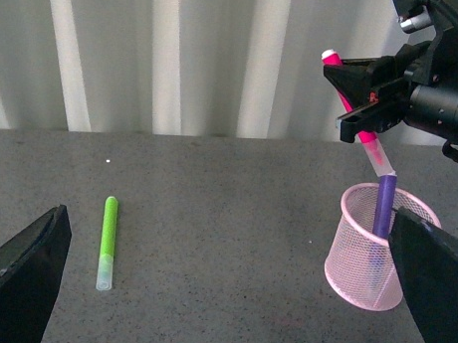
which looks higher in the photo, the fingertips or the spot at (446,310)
The fingertips are higher in the photo.

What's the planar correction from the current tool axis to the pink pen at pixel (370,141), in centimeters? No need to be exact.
It's 15cm right and 10cm down in the gripper's frame.

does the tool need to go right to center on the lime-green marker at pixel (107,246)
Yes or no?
No

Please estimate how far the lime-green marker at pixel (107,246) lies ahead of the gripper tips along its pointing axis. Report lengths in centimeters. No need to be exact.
25cm.

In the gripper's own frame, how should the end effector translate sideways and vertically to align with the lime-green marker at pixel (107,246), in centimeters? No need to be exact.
You'd move 10cm left and 26cm down.

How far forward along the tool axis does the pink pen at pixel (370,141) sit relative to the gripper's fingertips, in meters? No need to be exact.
About 0.21m.

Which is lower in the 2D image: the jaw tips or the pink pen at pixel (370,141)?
In the 2D image, the jaw tips appear lower than the pink pen at pixel (370,141).

